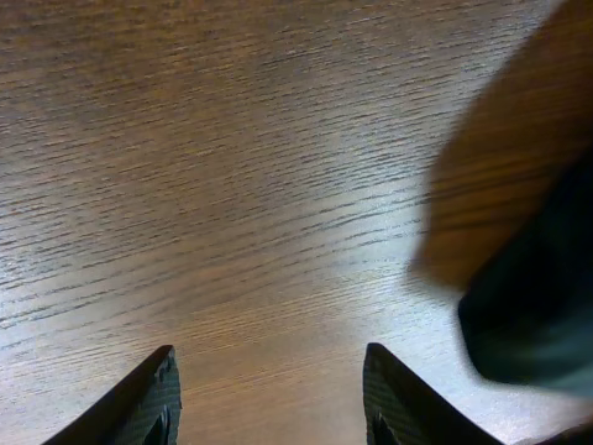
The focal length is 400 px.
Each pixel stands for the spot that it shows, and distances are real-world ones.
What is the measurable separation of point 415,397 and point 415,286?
0.410 ft

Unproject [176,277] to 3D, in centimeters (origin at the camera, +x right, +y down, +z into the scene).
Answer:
(-4.5, 2.0, 14.6)

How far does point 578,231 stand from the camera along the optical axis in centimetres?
15.4

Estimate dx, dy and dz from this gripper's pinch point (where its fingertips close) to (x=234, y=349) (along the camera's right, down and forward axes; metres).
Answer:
(-0.022, 0.024, 0.086)

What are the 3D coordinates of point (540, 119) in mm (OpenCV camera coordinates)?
(87, -37, 147)

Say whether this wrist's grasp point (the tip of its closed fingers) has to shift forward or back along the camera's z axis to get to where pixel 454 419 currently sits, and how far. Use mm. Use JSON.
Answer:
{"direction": "back", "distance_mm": 33}

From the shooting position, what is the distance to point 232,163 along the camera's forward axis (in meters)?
0.124

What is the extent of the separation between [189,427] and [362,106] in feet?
0.617

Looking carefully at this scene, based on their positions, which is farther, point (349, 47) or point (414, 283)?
point (414, 283)

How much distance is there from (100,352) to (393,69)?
153mm

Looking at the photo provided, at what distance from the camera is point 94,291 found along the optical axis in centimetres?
14.0

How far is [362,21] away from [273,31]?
0.025 m

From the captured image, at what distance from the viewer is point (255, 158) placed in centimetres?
12.6

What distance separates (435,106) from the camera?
5.19 inches

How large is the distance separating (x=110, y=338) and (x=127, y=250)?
0.047 meters

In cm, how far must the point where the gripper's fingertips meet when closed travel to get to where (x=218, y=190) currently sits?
5.9

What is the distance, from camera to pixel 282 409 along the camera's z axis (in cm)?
22.7

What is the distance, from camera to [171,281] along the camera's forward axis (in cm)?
14.7

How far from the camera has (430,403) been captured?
66 millimetres

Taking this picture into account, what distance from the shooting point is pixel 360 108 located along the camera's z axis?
0.125 meters

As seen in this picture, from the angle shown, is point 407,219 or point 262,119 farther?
point 407,219

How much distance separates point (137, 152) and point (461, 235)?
0.438ft

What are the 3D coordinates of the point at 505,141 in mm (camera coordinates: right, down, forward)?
(76, -29, 149)

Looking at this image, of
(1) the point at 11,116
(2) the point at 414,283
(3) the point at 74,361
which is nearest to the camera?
(1) the point at 11,116

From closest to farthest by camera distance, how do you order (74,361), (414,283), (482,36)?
(482,36)
(74,361)
(414,283)

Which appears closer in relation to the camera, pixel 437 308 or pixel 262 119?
pixel 262 119

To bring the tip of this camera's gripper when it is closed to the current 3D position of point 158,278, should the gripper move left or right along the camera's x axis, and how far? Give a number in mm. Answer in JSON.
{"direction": "left", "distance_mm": 44}
